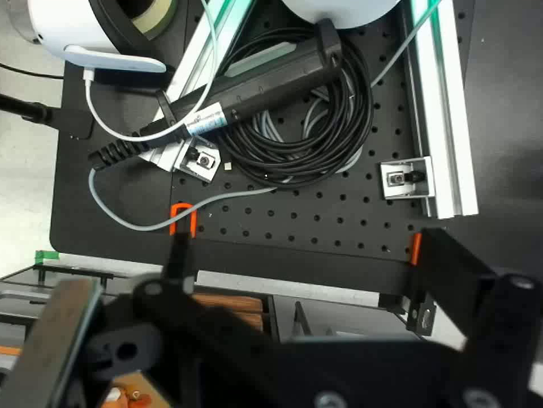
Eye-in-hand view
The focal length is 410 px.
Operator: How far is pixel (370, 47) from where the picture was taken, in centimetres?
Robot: About 52.6 centimetres
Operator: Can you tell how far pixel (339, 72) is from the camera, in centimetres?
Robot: About 44.4 centimetres
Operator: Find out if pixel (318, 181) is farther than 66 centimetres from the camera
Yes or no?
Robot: No
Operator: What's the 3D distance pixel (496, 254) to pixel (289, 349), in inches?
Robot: About 22.1 inches
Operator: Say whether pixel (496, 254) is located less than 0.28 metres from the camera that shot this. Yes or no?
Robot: No
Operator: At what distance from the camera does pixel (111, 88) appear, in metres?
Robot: About 0.546 metres
